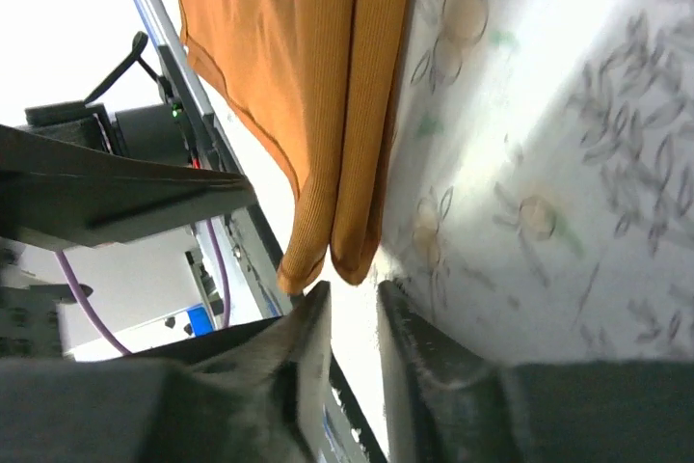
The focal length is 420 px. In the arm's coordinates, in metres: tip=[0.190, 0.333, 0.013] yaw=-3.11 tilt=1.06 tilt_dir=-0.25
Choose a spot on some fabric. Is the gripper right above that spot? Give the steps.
Fabric: pixel (260, 55)
Where the gripper would land: (354, 287)
Error right in the image ≈ -0.100 m
Error up in the image ≈ 0.059 m
Image right, in the arm's axes = (cos(yaw), sin(yaw)) = (cos(-3.11), sin(-3.11)) = (-1.000, -0.032)
Image up, in the arm's axes = (-sin(yaw), cos(yaw)) = (0.032, -1.000)
Move = error right × image right + error up × image up = -0.100 × (-1.000, -0.032) + 0.059 × (0.032, -1.000) = (0.102, -0.056) m
New position = tip + move = (0.190, 0.333) + (0.102, -0.056) = (0.292, 0.277) m
Length of the move = √(0.102² + (-0.056)²) = 0.116 m
Lined up (within 0.02 m)? 0.116 ≥ 0.02, so no
